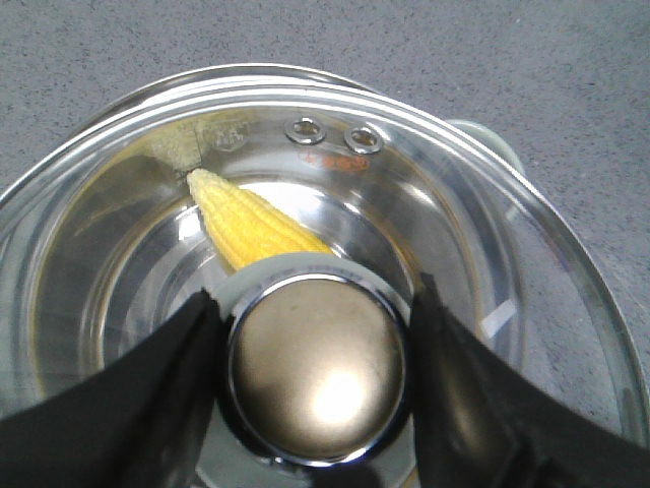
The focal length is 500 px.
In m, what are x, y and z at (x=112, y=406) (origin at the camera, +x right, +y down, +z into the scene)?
(-0.030, 0.026, 0.071)

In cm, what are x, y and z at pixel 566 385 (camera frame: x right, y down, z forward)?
(16.7, 11.4, 34.8)

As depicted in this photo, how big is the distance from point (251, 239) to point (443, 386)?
19.3cm

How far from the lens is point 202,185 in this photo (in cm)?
30.2

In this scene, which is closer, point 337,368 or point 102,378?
point 102,378

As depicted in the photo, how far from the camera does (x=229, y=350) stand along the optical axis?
10.5cm

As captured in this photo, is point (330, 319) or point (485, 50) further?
point (485, 50)

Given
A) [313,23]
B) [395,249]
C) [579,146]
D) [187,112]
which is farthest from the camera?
[313,23]

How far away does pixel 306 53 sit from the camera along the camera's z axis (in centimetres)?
46.7

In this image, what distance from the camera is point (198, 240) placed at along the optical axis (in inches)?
12.57

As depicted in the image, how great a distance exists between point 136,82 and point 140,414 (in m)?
0.414

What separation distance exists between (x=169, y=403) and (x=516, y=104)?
0.451m

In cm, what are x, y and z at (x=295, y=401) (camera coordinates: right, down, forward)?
(-0.6, 3.6, 10.1)

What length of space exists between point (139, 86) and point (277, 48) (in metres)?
0.129

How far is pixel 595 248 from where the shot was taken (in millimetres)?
400

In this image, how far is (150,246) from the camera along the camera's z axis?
0.994ft

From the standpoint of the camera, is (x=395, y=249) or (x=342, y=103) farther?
(x=395, y=249)

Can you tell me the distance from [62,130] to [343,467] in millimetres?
393

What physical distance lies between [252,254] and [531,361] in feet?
0.714

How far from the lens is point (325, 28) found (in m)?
0.484

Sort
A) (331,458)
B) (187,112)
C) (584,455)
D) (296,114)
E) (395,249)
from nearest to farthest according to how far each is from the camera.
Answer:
(584,455), (331,458), (187,112), (296,114), (395,249)

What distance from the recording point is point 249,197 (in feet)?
0.968

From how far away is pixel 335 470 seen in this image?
0.099 m
